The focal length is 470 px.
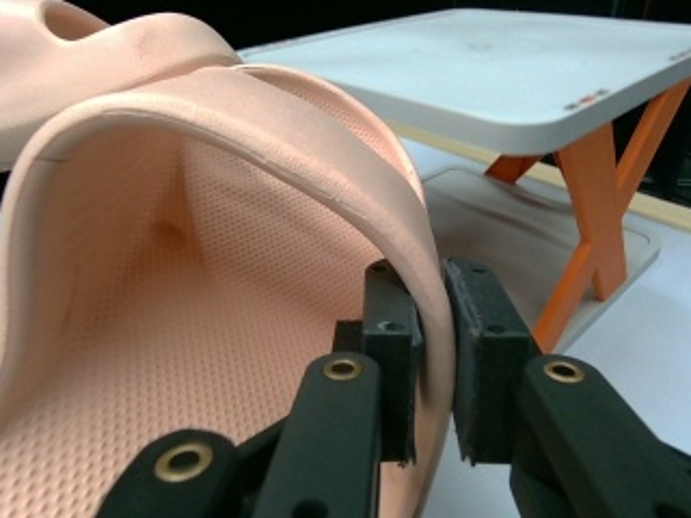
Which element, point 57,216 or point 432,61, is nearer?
point 57,216

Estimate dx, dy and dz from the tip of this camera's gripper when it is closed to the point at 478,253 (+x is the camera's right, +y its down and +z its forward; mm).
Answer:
(96, -11, 279)

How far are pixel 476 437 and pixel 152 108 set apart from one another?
0.077 m

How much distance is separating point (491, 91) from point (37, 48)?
0.184m

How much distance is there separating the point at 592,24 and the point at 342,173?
360 mm

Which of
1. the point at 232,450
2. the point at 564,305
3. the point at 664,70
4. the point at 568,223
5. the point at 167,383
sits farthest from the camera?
the point at 568,223

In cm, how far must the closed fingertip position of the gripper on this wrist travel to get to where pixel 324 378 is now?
5.0

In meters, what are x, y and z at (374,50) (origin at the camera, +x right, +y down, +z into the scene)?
(0.020, -0.137, 0.308)

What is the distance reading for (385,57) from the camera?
0.288m

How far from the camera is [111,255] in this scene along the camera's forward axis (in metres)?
0.131

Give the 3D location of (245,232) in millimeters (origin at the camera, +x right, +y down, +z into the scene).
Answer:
(-35, -9, 166)

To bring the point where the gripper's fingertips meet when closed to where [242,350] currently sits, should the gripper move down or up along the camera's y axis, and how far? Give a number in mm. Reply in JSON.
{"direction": "down", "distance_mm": 22}

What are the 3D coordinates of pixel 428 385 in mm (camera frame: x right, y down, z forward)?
(16, 24, 88)

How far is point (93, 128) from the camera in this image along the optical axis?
3.34 inches

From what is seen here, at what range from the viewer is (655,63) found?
0.757 ft

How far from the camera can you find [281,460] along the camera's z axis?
53 millimetres

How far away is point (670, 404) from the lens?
10.41 inches

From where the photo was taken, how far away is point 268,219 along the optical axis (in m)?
0.166

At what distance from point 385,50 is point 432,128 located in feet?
0.442

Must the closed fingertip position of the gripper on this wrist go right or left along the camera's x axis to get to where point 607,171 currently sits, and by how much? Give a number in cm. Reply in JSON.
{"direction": "right", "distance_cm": 11.6}

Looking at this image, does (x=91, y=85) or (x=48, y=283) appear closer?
(x=48, y=283)

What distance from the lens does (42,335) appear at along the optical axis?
110 millimetres

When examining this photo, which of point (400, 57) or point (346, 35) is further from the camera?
point (346, 35)

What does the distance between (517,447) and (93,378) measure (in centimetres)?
9.4

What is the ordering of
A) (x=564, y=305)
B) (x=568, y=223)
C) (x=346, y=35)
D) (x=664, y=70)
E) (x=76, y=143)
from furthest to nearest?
1. (x=568, y=223)
2. (x=346, y=35)
3. (x=564, y=305)
4. (x=664, y=70)
5. (x=76, y=143)

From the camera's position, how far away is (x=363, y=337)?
7.5 cm
